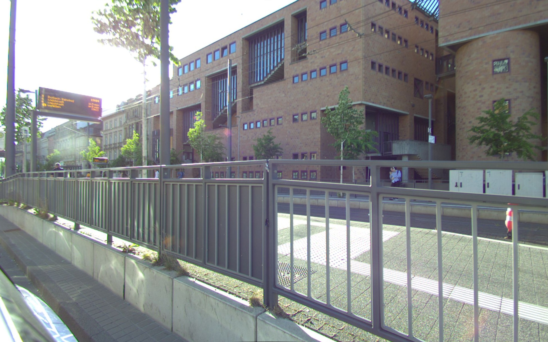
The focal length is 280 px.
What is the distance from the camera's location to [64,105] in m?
8.45

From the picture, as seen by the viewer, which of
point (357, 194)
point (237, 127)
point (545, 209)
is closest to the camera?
point (545, 209)

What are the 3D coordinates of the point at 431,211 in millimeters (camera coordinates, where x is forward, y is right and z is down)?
(9981, 5663, 1413)

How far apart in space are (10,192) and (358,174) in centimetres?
2520

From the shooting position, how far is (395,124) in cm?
3322

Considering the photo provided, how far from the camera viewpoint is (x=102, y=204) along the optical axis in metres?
3.95

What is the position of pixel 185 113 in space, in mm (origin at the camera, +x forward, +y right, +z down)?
(50392, -14811, -9789)

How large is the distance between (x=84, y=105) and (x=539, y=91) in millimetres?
31030

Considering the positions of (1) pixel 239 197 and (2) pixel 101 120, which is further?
(1) pixel 239 197

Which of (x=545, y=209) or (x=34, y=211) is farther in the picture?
(x=545, y=209)

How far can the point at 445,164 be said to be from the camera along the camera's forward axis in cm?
3343

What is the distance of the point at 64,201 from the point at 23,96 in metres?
14.5

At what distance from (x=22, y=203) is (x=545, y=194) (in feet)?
54.7

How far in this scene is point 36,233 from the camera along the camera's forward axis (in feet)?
19.4

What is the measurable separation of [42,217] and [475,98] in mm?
29797

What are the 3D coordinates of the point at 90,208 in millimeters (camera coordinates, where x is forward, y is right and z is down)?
(4150, -2610, 543)

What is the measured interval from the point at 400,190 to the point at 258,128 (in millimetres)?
29817

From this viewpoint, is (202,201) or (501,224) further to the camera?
(202,201)

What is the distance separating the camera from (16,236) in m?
6.47

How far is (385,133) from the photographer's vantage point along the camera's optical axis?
31970 millimetres

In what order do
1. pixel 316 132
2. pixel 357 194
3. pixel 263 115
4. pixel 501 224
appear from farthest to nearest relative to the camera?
pixel 263 115
pixel 316 132
pixel 357 194
pixel 501 224

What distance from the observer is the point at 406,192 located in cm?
1340

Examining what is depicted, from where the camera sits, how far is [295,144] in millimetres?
32588
